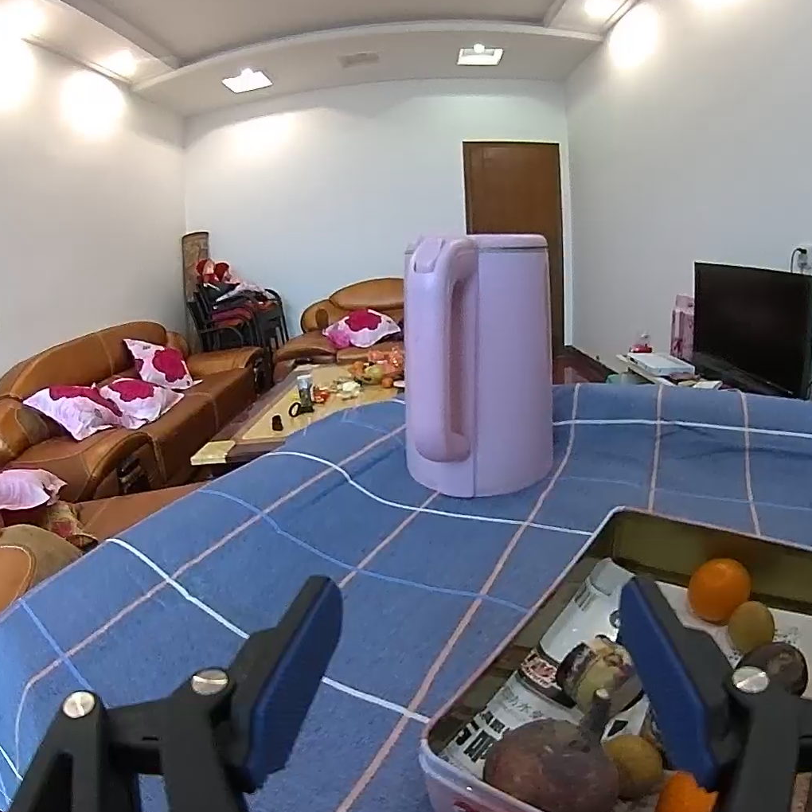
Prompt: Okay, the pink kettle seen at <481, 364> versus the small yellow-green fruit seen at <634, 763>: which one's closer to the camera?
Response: Pretty sure it's the small yellow-green fruit.

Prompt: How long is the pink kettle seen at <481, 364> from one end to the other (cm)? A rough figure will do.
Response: It comes to about 21 centimeters.

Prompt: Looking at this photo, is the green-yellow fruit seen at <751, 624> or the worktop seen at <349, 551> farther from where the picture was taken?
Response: Farther: the worktop

